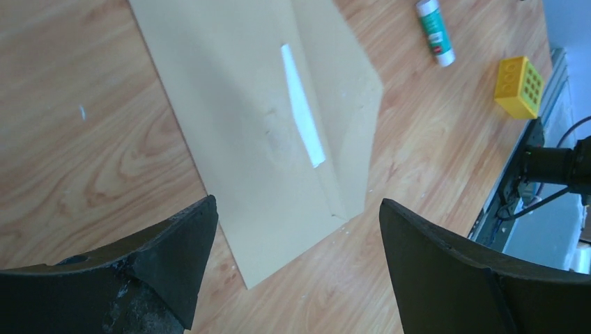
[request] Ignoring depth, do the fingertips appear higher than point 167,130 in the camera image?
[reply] no
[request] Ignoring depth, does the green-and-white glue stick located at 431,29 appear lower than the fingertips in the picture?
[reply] no
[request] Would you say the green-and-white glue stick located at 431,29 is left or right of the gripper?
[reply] right
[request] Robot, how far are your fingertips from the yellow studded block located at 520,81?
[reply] 18 in
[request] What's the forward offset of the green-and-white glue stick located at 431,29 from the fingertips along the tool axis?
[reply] 9 in
